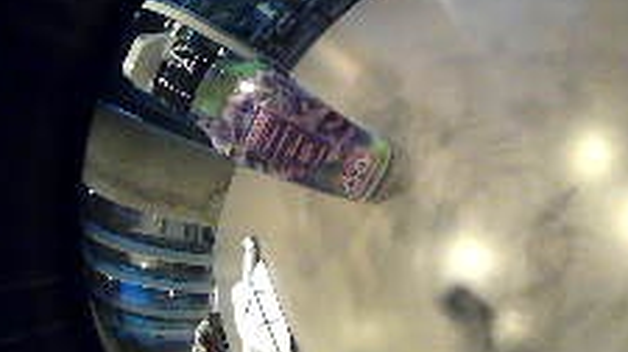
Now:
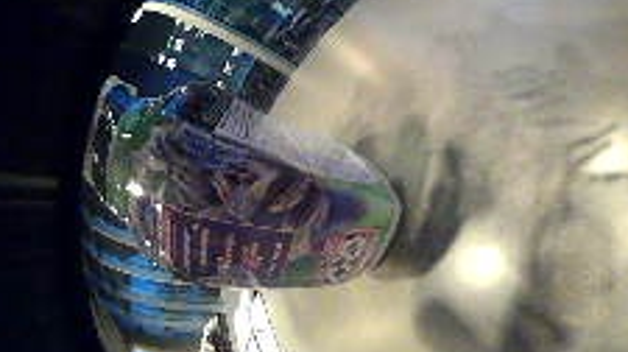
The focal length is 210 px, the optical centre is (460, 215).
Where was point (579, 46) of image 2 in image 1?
[512, 44]
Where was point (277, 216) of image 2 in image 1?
[327, 131]
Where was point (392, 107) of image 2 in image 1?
[384, 92]
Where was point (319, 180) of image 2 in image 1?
[349, 119]
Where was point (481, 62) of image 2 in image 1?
[447, 60]
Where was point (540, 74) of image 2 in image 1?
[483, 65]
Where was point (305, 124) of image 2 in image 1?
hidden
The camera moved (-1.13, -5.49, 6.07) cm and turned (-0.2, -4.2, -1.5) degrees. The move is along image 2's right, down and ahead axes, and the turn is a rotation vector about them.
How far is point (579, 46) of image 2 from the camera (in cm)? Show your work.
In image 1: (512, 44)
Lens distortion: too large to triangulate
Depth by eye ≈ 10.3 cm
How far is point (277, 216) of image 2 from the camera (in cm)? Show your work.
In image 1: (327, 131)
Lens distortion: too large to triangulate
Depth by eye ≈ 5.6 cm
